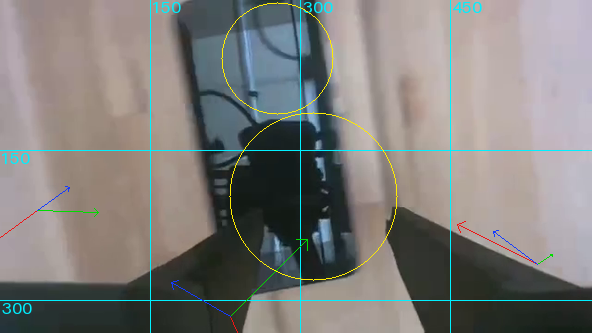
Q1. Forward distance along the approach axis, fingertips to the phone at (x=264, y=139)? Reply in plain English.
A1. 0.048m along the approach axis.

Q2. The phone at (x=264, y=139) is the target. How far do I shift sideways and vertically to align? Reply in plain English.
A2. It needs 0.027m left and 0.017m up.

